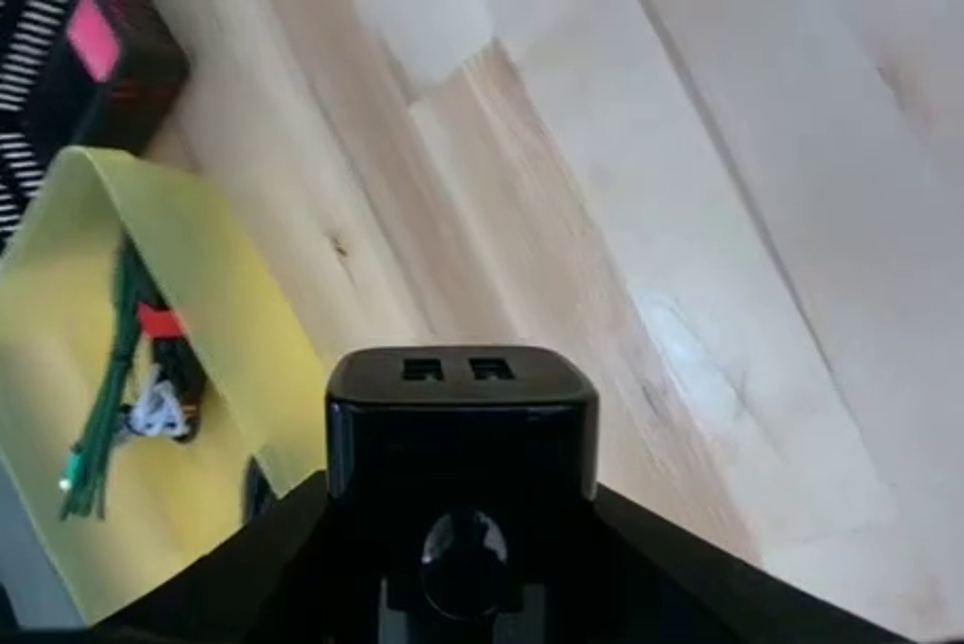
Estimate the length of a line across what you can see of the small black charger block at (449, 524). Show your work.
True size ≈ 2.8 cm
Edge pixels: (338, 524), (593, 524)
Apparent size = 593 - 338 = 255 px
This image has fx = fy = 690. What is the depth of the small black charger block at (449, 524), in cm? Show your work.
Distance from the camera = focal length · true size / apparent size = 690 · 2.8 / 255 = 7.6 cm
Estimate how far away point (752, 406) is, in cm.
22.3
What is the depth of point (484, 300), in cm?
26.8
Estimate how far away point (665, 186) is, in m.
0.223
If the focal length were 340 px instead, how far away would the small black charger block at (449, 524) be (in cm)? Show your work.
Distance from the camera = focal length · true size / apparent size = 340 · 2.8 / 255 = 3.7 cm
